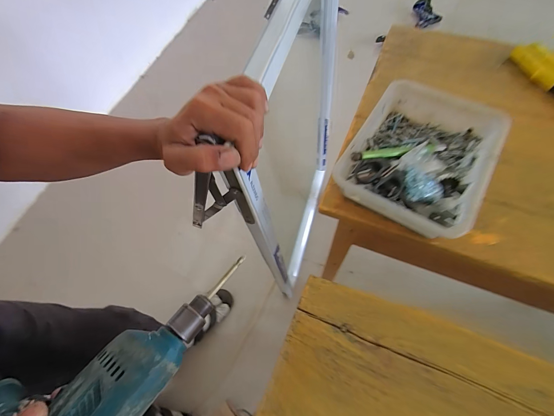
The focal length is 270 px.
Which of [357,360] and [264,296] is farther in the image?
[264,296]

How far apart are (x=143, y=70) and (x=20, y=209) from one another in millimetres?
1051

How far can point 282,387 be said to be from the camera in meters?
0.279

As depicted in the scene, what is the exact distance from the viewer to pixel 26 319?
1.467 ft

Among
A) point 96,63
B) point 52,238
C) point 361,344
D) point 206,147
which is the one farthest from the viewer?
point 96,63

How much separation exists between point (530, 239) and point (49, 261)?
68.38 inches

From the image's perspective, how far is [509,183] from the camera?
1.266 ft

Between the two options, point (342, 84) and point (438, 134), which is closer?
point (438, 134)

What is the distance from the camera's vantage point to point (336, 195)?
39.5cm

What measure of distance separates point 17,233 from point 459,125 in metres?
1.761

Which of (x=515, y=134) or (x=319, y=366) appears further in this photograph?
(x=515, y=134)

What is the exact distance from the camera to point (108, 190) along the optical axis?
1.440 meters

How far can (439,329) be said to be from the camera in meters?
0.296

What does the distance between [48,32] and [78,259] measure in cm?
124.9

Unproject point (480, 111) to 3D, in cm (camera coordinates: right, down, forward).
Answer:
(29.6, -14.0, 39.3)

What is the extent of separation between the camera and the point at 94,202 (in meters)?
1.420

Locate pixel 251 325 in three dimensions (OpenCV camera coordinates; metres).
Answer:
(-0.094, 0.431, 0.988)

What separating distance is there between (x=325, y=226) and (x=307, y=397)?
2.882 feet

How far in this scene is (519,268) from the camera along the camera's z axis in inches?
13.18

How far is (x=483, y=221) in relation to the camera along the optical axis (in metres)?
0.365

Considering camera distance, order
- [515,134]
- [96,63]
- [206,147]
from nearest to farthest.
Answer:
1. [206,147]
2. [515,134]
3. [96,63]

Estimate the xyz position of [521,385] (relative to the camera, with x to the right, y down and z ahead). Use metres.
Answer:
(0.246, 0.178, 0.271)

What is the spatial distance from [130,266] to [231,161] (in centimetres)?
144.1
